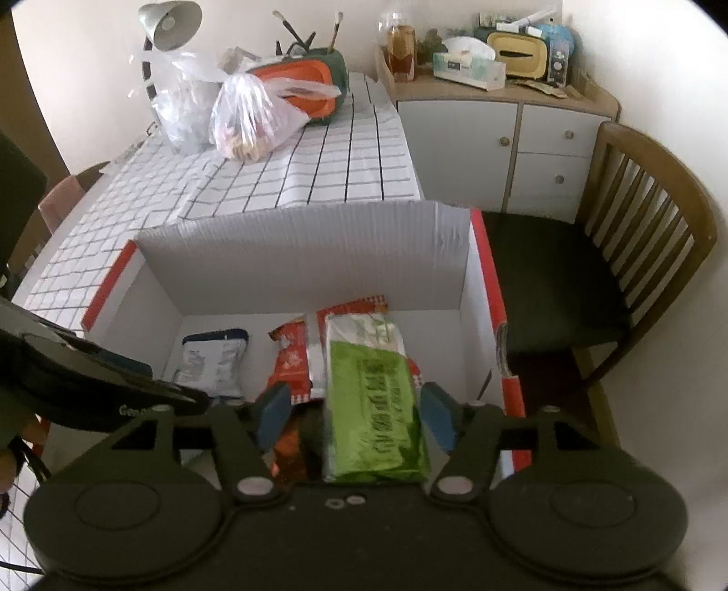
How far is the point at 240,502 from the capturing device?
5.1 centimetres

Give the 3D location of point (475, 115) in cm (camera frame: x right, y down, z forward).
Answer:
(25.8, -42.8, 62.7)

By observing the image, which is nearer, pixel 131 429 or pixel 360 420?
pixel 131 429

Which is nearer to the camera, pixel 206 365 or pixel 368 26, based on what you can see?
pixel 206 365

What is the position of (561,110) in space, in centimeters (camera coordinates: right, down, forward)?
(47.4, -46.7, 58.5)

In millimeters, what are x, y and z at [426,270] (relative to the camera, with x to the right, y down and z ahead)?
(51, -29, 248)

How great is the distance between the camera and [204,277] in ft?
0.888

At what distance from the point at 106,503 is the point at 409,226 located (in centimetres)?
21.7

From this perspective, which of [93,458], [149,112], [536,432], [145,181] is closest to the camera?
[93,458]

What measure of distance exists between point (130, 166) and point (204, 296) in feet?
2.103

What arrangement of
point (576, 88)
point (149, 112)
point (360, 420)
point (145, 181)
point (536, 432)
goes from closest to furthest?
1. point (536, 432)
2. point (360, 420)
3. point (145, 181)
4. point (576, 88)
5. point (149, 112)

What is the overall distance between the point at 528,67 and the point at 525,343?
708mm

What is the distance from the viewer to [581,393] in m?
0.853

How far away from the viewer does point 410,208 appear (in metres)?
0.211

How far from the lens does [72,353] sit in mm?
101

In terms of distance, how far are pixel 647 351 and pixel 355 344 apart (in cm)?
84.5

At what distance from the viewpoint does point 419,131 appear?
2.179 ft

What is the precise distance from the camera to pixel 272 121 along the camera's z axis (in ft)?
1.514

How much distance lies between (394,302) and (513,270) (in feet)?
1.780

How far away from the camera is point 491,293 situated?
164mm

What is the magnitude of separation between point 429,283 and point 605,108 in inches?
31.99

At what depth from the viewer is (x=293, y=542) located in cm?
4.3

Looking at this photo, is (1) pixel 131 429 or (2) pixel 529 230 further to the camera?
(2) pixel 529 230
